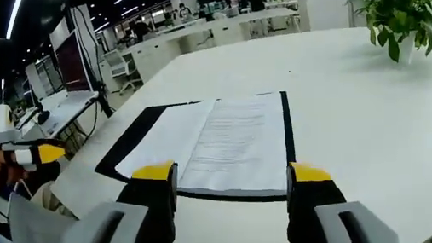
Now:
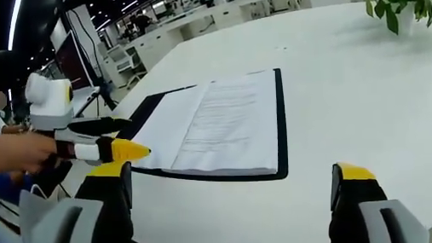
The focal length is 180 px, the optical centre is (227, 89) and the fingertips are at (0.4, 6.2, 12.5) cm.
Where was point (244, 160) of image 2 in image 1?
[255, 181]
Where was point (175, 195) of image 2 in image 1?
[182, 214]
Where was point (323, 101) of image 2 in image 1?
[329, 126]
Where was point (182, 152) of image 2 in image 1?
[189, 170]
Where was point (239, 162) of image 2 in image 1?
[250, 183]
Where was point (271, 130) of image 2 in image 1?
[280, 153]
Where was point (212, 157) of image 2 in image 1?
[222, 177]
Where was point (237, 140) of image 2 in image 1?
[246, 160]
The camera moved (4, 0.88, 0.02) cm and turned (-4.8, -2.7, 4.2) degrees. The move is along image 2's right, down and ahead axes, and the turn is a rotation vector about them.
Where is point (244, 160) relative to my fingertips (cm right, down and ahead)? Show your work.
Match in image 1: (255, 181)
Lens distortion: too large to triangulate
Depth by eye ≈ 25.8 cm
Right of the camera ≈ 2.6 cm
Down from the camera ≈ 10.9 cm
From the fingertips = (right, down, depth) - fingertips = (2.6, 10.9, 25.8) - (0.4, 6.2, 12.5) = (2.2, 4.7, 13.3) cm
Is that point where the fingertips would close? no
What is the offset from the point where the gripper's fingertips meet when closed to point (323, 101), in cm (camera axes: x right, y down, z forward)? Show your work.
Match in image 1: (329, 126)
Lens distortion: too large to triangulate
Depth by eye ≈ 31.7 cm
Right of the camera ≈ 18.6 cm
Down from the camera ≈ 2.5 cm
From the fingertips = (right, down, depth) - fingertips = (18.6, 2.5, 31.7) - (0.4, 6.2, 12.5) = (18.2, -3.7, 19.2) cm
Is that point where the fingertips would close? no
